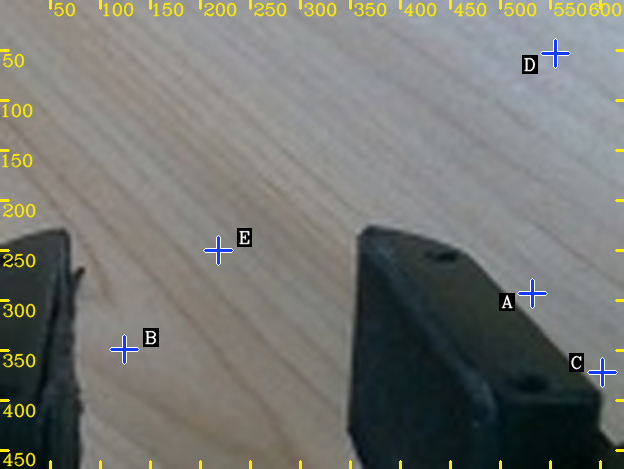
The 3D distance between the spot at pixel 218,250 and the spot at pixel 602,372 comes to 6.2 centimeters.
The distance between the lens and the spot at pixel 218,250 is 16.3 centimeters.
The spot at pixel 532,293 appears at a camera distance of 16.7 centimeters.
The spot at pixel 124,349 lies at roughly 16.0 centimeters from the camera.
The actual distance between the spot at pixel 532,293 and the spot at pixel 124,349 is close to 6.4 centimeters.
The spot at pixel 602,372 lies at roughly 16.8 centimeters from the camera.
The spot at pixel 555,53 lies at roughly 17.0 centimeters from the camera.
